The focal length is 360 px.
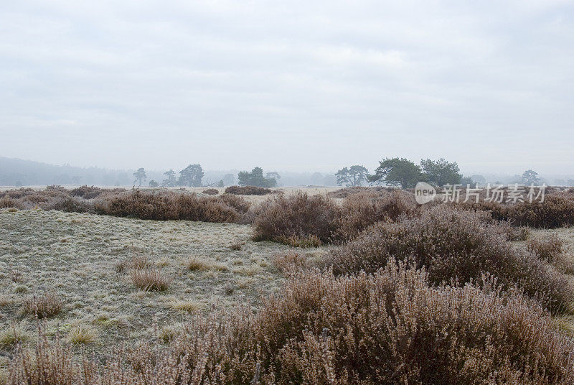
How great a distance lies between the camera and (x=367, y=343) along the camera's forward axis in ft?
7.43

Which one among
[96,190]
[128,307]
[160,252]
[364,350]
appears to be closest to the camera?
[364,350]

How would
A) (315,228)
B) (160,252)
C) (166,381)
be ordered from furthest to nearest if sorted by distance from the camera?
1. (315,228)
2. (160,252)
3. (166,381)

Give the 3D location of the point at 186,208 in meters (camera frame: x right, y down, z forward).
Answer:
(-3.46, 0.56, 12.32)

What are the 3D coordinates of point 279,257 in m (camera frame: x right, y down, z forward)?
(-0.13, 1.11, 6.10)

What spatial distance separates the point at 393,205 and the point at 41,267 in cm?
697

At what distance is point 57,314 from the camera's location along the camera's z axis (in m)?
3.88

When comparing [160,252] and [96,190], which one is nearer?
[160,252]

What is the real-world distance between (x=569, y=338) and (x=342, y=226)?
5.12 m

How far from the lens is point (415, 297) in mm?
2439

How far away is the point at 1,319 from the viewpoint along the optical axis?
146 inches

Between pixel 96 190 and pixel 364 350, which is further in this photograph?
pixel 96 190

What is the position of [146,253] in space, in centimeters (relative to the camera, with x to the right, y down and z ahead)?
(-278, 120, 705)

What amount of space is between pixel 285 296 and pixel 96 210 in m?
11.1

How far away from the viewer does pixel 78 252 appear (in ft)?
22.4

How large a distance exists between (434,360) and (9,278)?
5.68 m

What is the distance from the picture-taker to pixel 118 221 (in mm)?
10352

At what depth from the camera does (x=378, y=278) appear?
301cm

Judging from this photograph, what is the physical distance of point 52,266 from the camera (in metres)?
5.85

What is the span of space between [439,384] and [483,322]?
551mm

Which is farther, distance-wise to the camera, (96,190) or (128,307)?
(96,190)

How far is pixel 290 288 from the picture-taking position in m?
3.07

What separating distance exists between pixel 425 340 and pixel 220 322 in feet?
4.71
